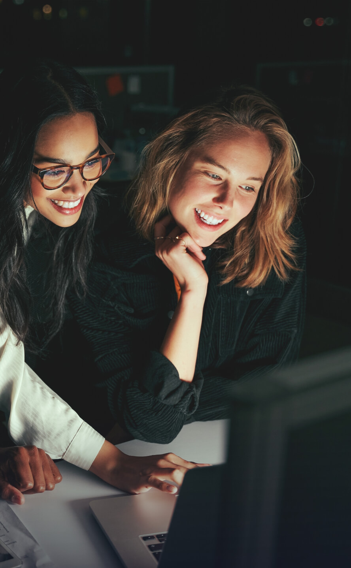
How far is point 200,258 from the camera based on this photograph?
1.35m

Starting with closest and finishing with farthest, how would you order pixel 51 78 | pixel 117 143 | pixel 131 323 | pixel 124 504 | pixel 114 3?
pixel 124 504
pixel 51 78
pixel 131 323
pixel 117 143
pixel 114 3

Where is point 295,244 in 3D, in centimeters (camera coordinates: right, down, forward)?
(32, -10, 143)

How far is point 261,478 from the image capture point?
397mm

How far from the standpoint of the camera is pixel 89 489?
3.07 ft

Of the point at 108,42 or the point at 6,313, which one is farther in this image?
the point at 108,42

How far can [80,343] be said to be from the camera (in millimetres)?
1369

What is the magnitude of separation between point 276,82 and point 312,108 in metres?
0.35

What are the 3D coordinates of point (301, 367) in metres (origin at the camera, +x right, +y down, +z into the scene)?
(0.09, 0.06, 0.37)

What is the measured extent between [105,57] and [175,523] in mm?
4450

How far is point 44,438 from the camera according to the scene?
3.48ft

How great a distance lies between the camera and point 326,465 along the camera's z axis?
1.39 feet

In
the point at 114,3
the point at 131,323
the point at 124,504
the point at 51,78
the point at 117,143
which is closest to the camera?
the point at 124,504

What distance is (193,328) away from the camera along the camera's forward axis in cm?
123

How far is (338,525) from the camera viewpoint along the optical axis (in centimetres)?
44

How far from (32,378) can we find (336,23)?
12.9 feet

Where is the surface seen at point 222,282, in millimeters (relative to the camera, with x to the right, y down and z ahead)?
(119, -4, 1376)

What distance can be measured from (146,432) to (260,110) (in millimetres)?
792

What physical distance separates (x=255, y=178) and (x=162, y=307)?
396mm

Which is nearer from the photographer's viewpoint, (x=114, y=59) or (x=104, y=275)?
(x=104, y=275)

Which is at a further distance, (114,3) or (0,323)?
(114,3)

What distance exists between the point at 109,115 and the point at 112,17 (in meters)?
2.17

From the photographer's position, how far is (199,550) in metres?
0.49
